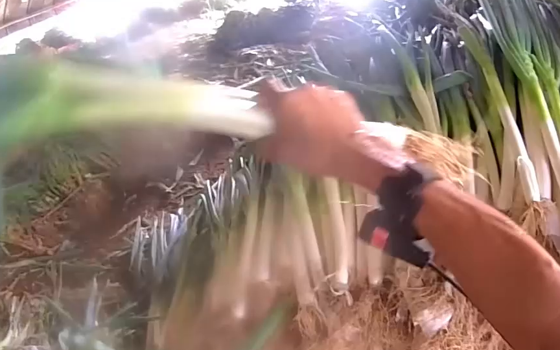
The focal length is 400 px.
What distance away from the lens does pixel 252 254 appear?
2.813 feet

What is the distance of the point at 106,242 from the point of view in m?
1.46

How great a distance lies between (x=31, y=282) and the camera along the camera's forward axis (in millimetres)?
1308

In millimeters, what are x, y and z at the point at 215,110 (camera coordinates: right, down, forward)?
(-62, -65, 390)

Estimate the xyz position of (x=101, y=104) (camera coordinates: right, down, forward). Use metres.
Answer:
(-0.178, -0.078, 0.375)

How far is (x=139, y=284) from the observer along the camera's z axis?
4.043 ft

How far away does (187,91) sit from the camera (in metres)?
0.39

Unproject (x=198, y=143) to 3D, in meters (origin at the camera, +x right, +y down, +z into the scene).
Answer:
(-0.400, -0.159, 1.954)

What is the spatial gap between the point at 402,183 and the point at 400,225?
0.122 feet

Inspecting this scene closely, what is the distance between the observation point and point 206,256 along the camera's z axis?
42.55 inches

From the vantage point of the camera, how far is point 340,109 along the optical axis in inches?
14.39

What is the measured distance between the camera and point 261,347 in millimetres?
700

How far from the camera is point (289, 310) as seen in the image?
0.69 m
